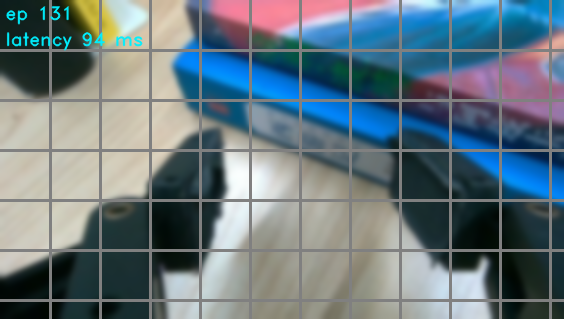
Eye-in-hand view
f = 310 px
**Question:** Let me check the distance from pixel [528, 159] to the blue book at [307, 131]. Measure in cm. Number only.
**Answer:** 7.1

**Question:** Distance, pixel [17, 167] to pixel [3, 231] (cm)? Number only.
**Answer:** 3.1

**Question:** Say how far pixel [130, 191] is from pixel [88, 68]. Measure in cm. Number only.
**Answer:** 8.5

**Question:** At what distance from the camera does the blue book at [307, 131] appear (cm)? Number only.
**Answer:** 11.7

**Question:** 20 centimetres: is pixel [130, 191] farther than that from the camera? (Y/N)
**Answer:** N

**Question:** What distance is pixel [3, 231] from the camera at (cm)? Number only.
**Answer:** 12.8

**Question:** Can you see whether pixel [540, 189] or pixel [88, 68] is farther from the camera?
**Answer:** pixel [88, 68]

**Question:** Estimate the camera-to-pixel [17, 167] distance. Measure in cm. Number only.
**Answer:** 14.4

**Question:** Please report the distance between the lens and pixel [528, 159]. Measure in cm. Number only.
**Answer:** 9.2

